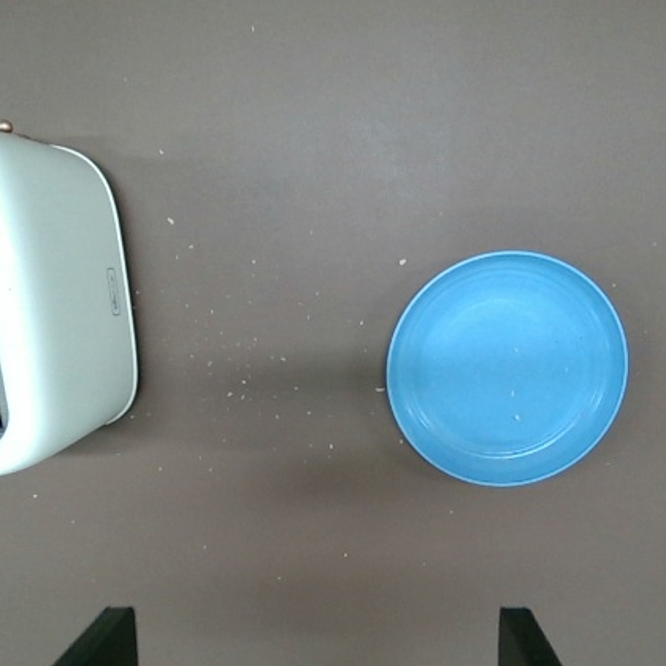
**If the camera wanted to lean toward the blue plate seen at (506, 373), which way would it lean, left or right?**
right

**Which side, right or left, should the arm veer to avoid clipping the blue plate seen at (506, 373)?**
left

